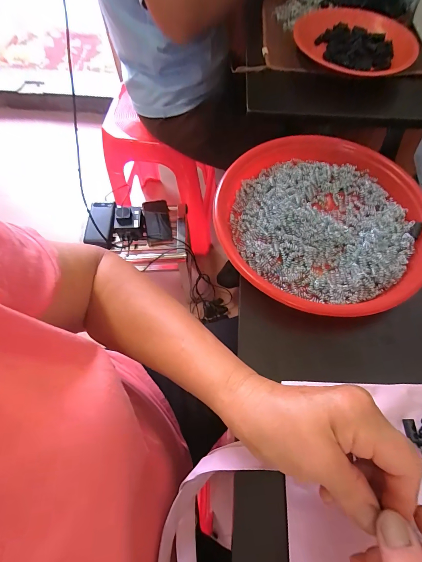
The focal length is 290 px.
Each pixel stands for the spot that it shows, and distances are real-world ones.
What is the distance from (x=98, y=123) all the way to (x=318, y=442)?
6.049 feet

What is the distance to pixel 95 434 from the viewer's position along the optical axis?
0.184 m

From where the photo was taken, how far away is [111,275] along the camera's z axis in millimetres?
298

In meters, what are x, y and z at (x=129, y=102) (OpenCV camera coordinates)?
(-0.229, -0.506, 0.890)

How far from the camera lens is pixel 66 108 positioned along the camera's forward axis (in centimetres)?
163.7

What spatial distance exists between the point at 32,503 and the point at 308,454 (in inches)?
6.04

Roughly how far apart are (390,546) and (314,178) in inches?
13.95

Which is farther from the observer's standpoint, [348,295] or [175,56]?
[175,56]

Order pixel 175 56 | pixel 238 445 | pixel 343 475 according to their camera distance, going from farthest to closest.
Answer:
pixel 175 56 → pixel 238 445 → pixel 343 475

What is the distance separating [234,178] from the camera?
0.345 metres

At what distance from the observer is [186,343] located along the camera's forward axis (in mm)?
236

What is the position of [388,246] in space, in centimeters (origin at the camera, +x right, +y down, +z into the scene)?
(19.4, -3.7, 30.3)

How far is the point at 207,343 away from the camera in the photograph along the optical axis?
23.6 cm

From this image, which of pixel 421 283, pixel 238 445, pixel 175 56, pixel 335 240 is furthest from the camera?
pixel 175 56

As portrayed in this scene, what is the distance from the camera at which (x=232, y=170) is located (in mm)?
344

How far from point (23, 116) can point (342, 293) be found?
80.41 inches

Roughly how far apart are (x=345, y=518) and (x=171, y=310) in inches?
8.39

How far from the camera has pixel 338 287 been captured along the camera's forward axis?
28.9 centimetres

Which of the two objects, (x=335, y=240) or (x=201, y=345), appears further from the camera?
(x=335, y=240)

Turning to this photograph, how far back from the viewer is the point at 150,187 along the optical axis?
1.500 meters

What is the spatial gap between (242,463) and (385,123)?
0.535m

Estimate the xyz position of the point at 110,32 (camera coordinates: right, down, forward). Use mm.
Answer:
(-215, -539, 697)
